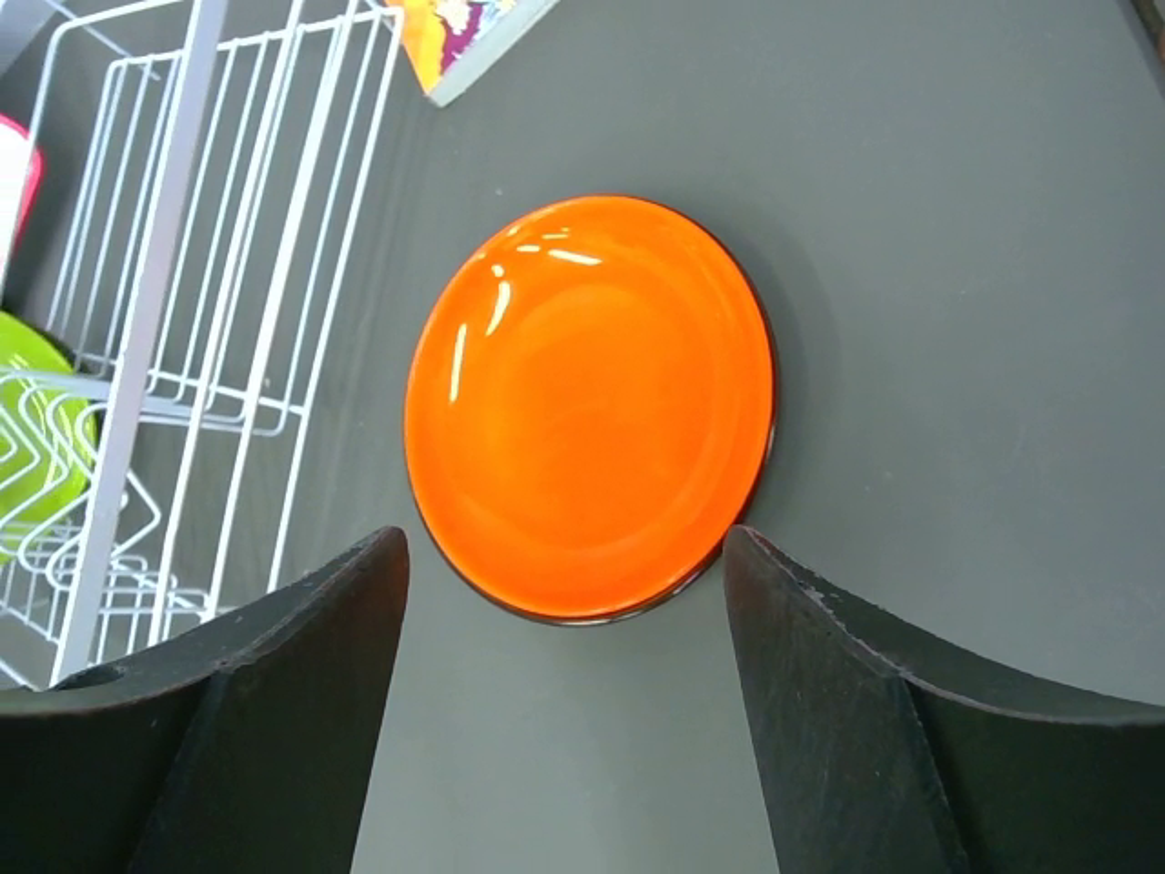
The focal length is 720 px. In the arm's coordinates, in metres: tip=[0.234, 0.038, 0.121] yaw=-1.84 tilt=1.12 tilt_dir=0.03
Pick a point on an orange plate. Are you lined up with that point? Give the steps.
Orange plate: pixel (592, 399)
Going straight down, the gripper lands at: (713, 547)
Gap right in the image ≈ -0.047 m
Gap up in the image ≈ 0.054 m
Image right, in the arm's axes = (cos(yaw), sin(yaw)) = (cos(-1.84), sin(-1.84)) = (-0.266, -0.964)
Image up, in the arm's axes = (-sin(yaw), cos(yaw)) = (0.964, -0.266)
Move = gap right * image right + gap up * image up = -0.047 * (-0.266, -0.964) + 0.054 * (0.964, -0.266) = (0.065, 0.031) m
Goal = tip + move = (0.234, 0.038) + (0.065, 0.031) = (0.299, 0.069) m
Distance to move = sqrt(0.065^2 + 0.031^2) = 0.072 m
Lined up (within 0.02 m)? 0.072 >= 0.02, so no
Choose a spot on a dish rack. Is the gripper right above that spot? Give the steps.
Dish rack: pixel (192, 295)
Going straight down, the gripper lands at: (713, 547)
Gap right in the image ≈ -0.325 m
Gap up in the image ≈ 0.150 m
Image right, in the arm's axes = (cos(yaw), sin(yaw)) = (cos(-1.84), sin(-1.84)) = (-0.266, -0.964)
Image up, in the arm's axes = (-sin(yaw), cos(yaw)) = (0.964, -0.266)
Move = gap right * image right + gap up * image up = -0.325 * (-0.266, -0.964) + 0.150 * (0.964, -0.266) = (0.231, 0.273) m
Goal = tip + move = (0.234, 0.038) + (0.231, 0.273) = (0.465, 0.311) m
Distance to move = sqrt(0.231^2 + 0.273^2) = 0.358 m
Lined up (within 0.02 m)? 0.358 >= 0.02, so no
